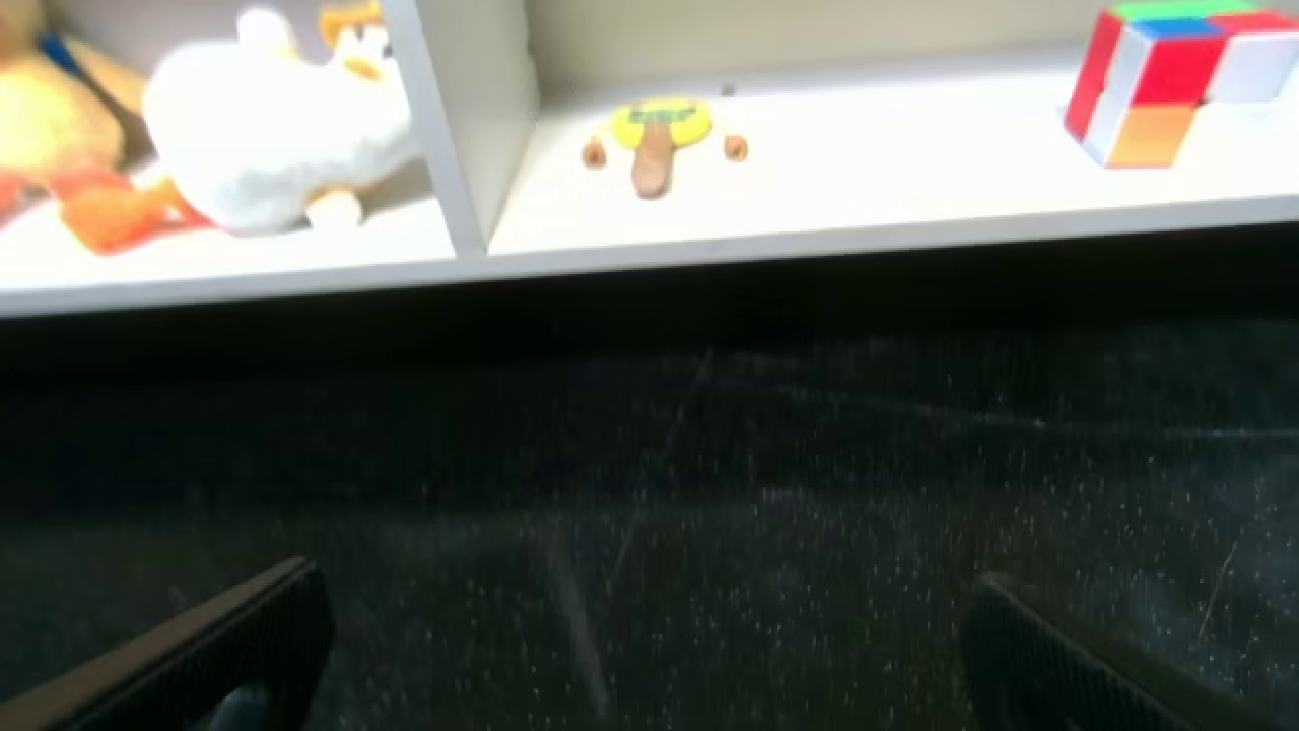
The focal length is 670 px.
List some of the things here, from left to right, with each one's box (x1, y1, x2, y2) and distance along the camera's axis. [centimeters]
- orange plush toy: [0, 0, 144, 225]; 30.3 cm
- white plush toy: [63, 0, 418, 250]; 24.7 cm
- yellow brown small toy: [583, 97, 747, 199]; 31.0 cm
- colorful puzzle cube: [1066, 0, 1299, 167]; 24.3 cm

